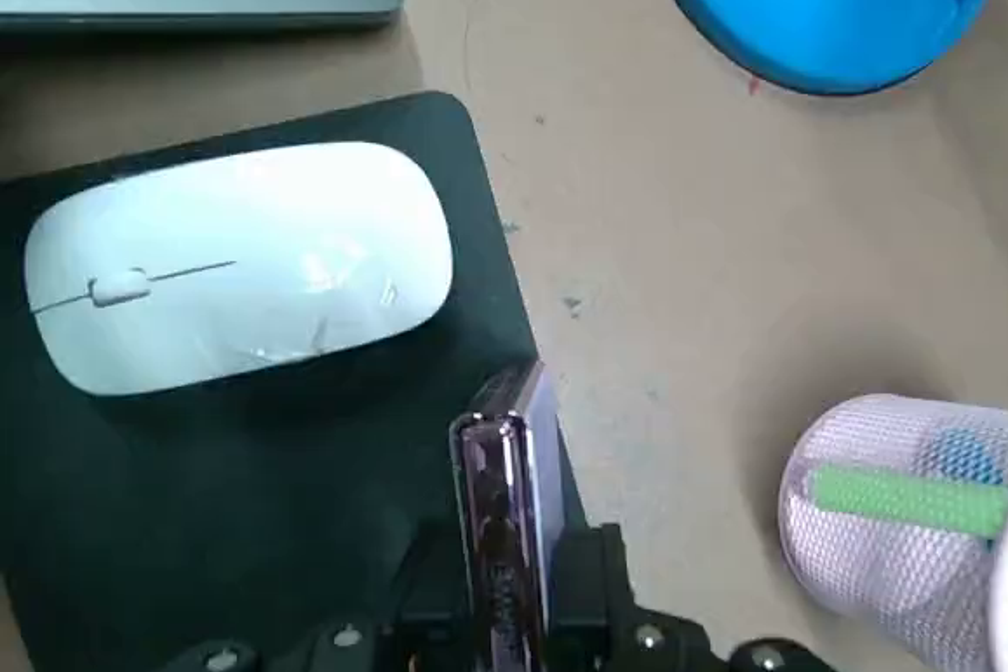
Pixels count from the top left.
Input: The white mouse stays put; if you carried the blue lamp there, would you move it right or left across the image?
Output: left
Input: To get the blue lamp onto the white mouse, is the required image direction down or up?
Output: down
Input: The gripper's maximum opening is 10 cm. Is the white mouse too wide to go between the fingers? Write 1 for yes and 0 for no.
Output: 0
